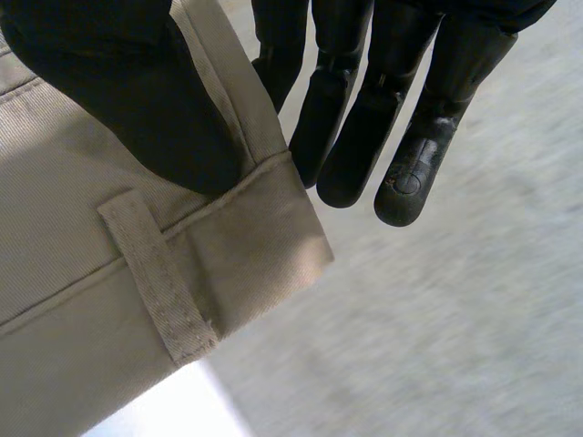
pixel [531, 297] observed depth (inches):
19.8
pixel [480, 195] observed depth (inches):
20.9
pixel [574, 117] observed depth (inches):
20.2
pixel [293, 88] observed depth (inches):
24.1
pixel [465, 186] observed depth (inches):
21.1
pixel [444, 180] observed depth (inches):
21.3
